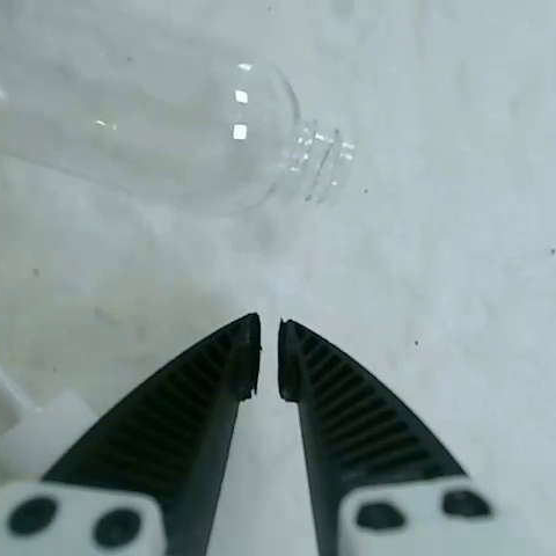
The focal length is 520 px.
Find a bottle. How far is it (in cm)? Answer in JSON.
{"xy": [152, 110], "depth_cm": 15.7}
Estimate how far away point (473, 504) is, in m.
0.077
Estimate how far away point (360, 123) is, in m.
0.166
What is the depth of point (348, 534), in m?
0.073
